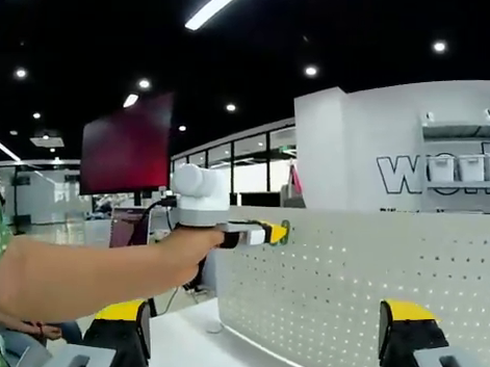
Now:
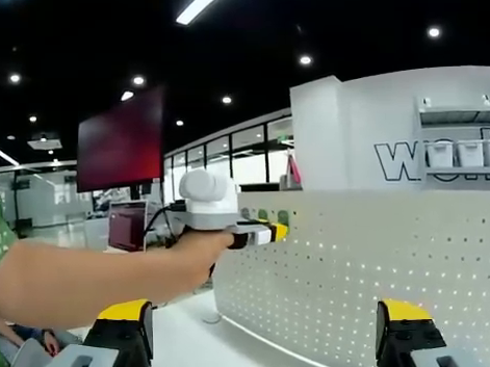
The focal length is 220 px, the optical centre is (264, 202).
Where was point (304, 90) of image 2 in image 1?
[308, 101]
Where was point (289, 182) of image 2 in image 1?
[290, 192]
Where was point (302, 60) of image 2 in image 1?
[307, 71]
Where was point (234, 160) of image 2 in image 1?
[235, 167]
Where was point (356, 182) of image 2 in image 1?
[357, 194]
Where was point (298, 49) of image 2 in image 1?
[303, 59]
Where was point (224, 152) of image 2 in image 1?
[225, 159]
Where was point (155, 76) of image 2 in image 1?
[161, 80]
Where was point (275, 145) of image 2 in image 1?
[277, 154]
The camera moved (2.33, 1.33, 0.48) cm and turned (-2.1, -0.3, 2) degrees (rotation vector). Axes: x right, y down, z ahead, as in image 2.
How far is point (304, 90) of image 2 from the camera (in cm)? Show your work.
Same point in image 1: (308, 101)
Lens distortion: too large to triangulate
Depth ≈ 272.9 cm
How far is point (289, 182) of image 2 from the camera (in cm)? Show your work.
Same point in image 1: (290, 192)
Lens distortion: small
Corrected for the turn = (290, 192) rotated by (2.1, 0.3, -2) degrees = (291, 183)
Shift in x = 291 - 289 = 2 px, too small to triangulate
Depth ≈ 287.6 cm
